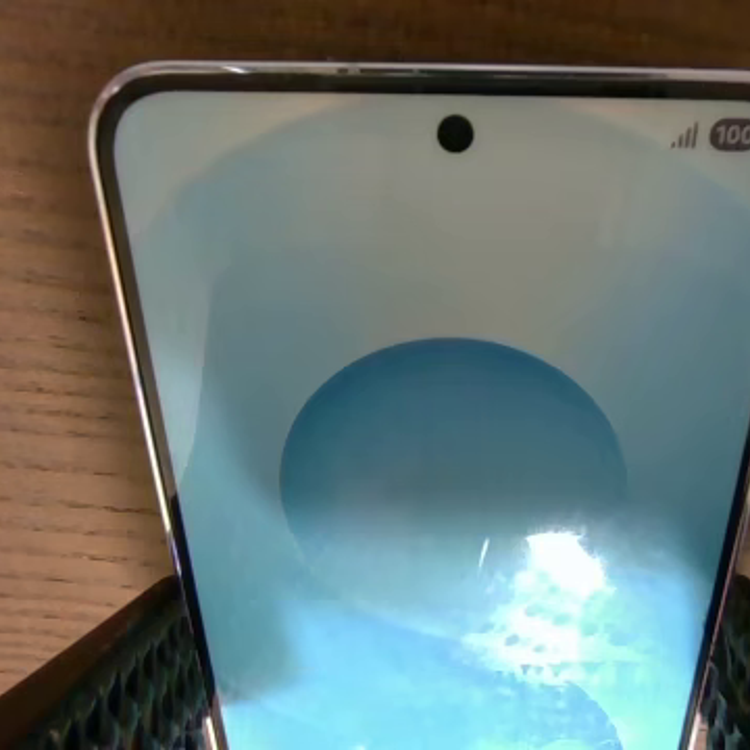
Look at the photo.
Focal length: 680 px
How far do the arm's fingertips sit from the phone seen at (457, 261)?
about 52 mm

